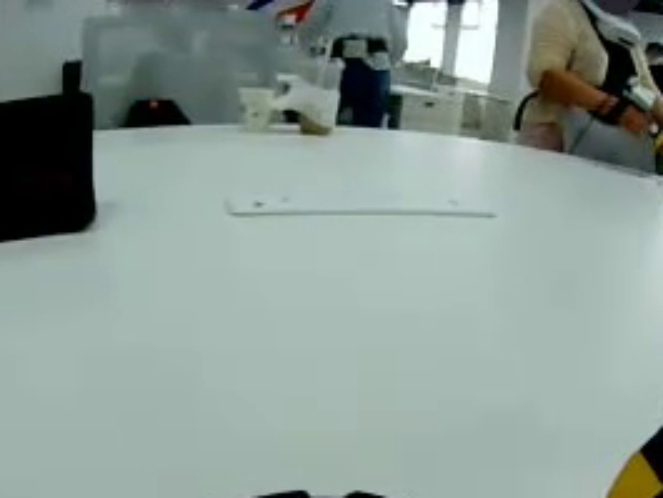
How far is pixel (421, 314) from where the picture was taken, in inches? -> about 14.0 inches
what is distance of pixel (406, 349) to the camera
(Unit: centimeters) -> about 30.9 centimeters
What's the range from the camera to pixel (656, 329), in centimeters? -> about 38.4 centimeters
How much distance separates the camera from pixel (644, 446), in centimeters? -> about 15.9 centimeters
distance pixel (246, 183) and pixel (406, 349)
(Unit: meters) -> about 0.377 meters
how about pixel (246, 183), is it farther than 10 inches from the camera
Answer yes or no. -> yes
